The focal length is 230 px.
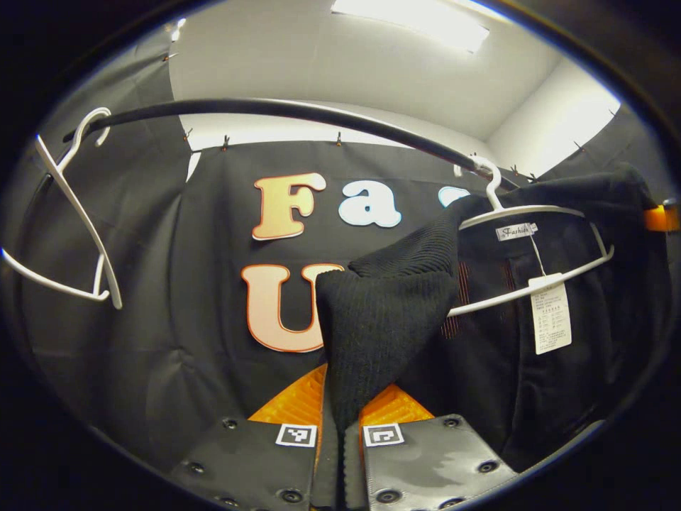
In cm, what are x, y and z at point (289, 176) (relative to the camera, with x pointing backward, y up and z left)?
(-86.9, 37.1, 21.0)

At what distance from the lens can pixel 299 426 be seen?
63 mm

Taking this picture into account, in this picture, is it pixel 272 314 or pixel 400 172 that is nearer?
pixel 272 314

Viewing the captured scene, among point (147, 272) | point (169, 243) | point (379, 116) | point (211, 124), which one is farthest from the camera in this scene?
point (379, 116)

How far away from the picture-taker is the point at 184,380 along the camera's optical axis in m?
0.51

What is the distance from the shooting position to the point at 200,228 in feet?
2.43

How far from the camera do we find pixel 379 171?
0.96m

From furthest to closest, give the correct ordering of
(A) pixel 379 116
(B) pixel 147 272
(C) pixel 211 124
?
(A) pixel 379 116
(C) pixel 211 124
(B) pixel 147 272

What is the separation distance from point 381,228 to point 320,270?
304 millimetres

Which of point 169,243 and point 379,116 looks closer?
point 169,243

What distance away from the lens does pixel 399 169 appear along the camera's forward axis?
3.228 feet

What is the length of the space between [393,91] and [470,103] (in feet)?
2.33

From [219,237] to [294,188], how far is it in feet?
1.19

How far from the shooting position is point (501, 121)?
1.39 meters

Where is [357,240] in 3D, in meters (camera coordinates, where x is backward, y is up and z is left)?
(-0.817, 0.063, -0.063)

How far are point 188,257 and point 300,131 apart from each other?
3.057ft

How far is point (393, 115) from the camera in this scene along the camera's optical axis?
149.9 cm

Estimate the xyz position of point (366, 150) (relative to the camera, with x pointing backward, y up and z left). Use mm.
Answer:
(-1002, 584, -127)

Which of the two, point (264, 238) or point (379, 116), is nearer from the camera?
point (264, 238)

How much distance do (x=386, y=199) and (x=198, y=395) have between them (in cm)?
112.6

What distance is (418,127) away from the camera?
149.9cm

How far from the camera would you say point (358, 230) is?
0.83 metres

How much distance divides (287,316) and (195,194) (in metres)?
0.69
